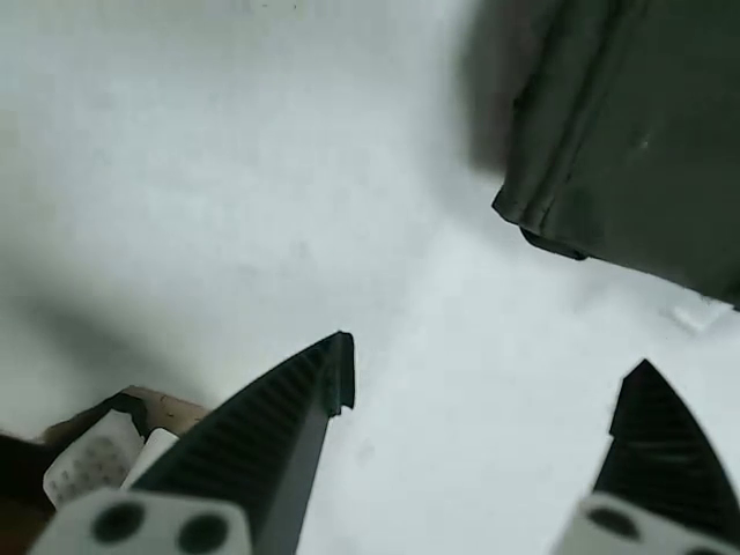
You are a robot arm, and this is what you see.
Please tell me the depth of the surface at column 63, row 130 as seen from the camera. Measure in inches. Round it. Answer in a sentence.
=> The surface at column 63, row 130 lies at roughly 8in from the camera.
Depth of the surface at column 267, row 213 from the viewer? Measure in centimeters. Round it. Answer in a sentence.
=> The z-distance from the camera to the surface at column 267, row 213 is 21cm.
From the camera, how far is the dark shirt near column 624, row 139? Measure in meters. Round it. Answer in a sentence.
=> The distance from the camera to the dark shirt near column 624, row 139 is 0.15m.
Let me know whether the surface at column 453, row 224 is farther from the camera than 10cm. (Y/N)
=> Y
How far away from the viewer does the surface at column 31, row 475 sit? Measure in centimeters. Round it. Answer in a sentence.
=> Relative to the camera, the surface at column 31, row 475 sits at a depth of 27cm.
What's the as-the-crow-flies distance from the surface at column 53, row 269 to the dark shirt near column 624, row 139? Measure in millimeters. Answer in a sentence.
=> The surface at column 53, row 269 and the dark shirt near column 624, row 139 sit about 222mm from each other.
